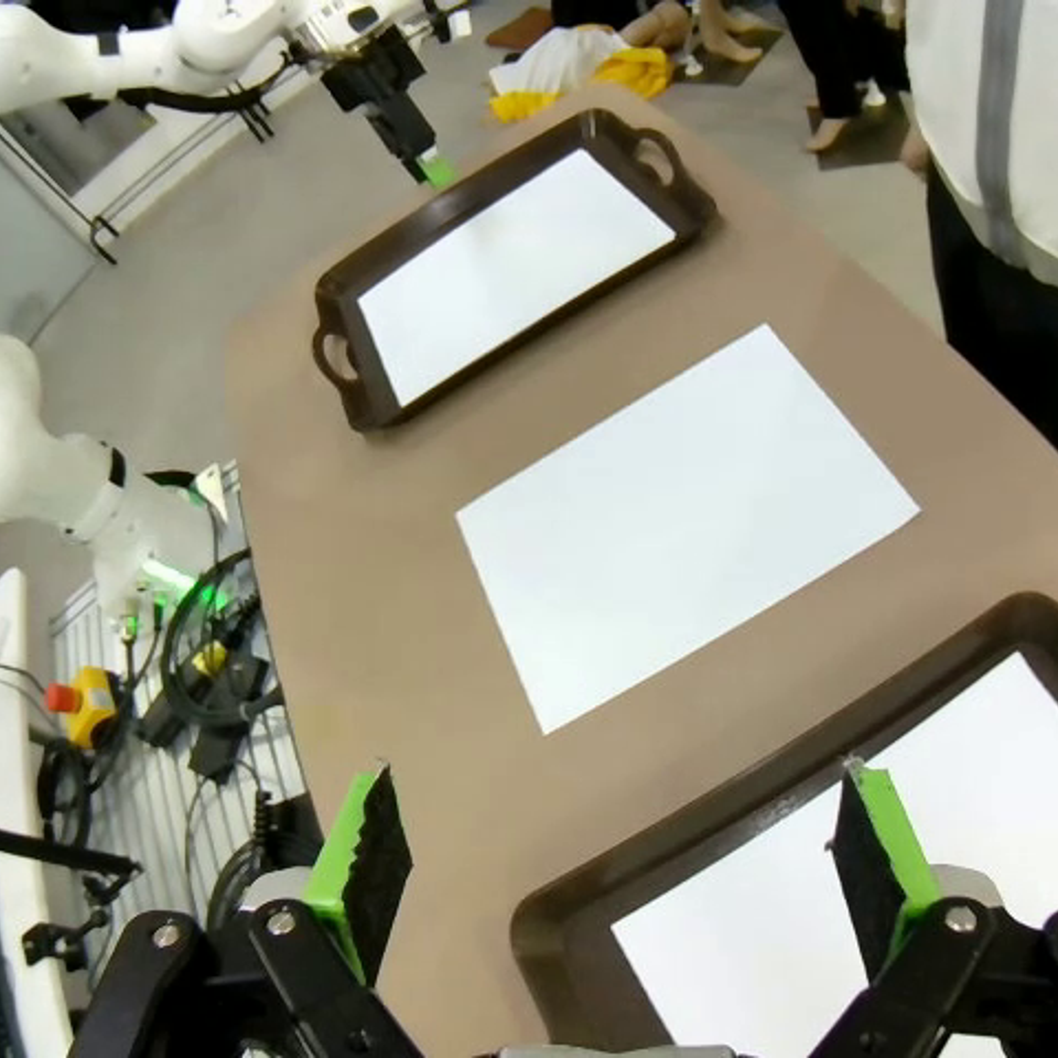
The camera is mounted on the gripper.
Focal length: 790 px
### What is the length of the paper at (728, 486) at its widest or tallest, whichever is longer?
11.6 in

